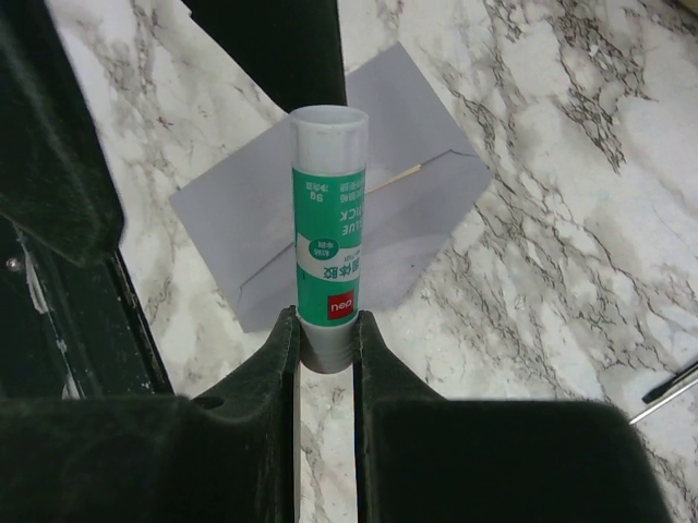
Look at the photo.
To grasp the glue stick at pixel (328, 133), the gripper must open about 2cm.
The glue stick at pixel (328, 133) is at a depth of 10cm.
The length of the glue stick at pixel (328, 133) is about 8cm.
